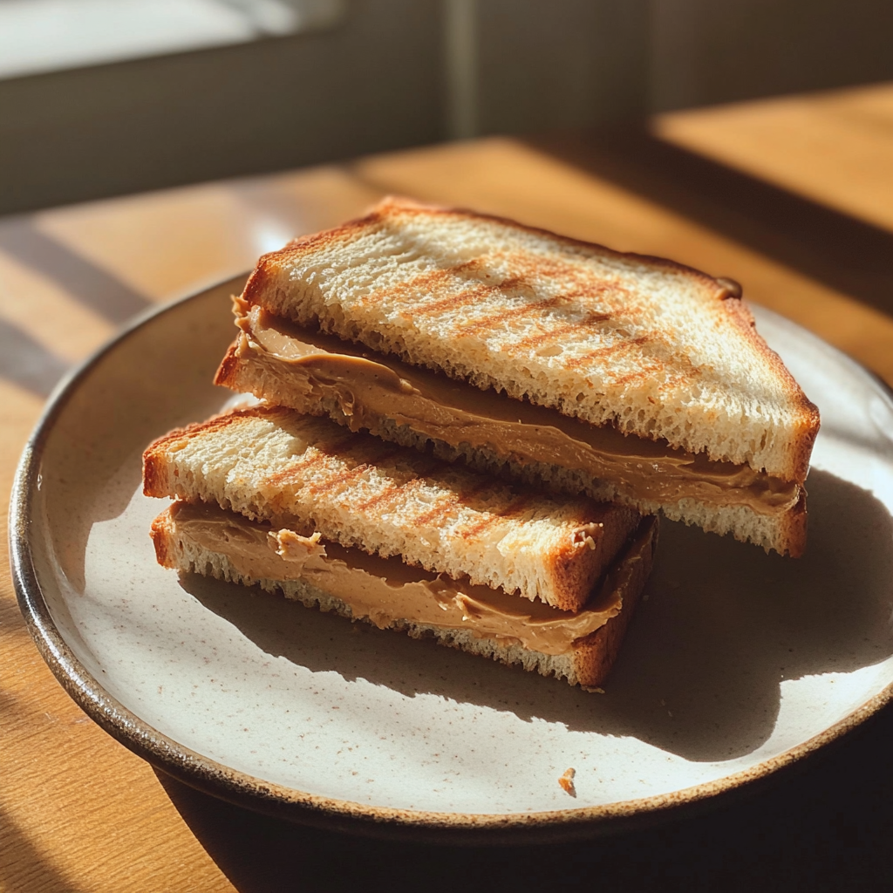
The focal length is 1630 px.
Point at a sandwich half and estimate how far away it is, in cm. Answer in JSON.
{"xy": [533, 364], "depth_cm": 33.1}
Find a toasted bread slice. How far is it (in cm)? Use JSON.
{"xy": [506, 432], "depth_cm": 33.5}
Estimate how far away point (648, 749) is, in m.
0.292
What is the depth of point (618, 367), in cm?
33.5
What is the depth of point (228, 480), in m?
0.328
